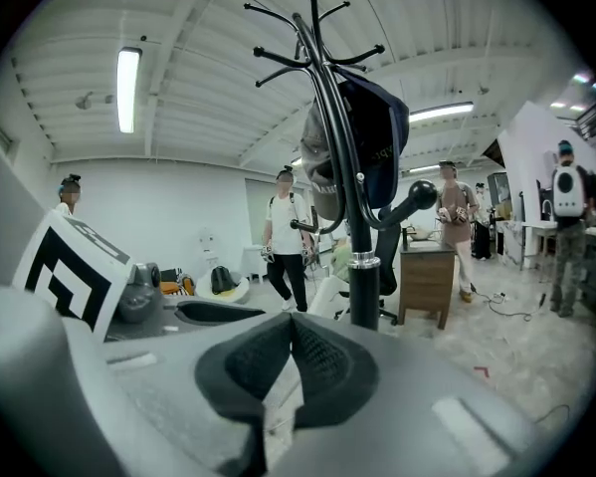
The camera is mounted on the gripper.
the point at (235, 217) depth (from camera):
3.26m
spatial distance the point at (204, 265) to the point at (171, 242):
0.76m
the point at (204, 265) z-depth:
2.60m
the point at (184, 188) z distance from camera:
2.48m
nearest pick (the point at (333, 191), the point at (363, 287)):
The point at (363, 287)
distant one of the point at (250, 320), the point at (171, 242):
The point at (171, 242)
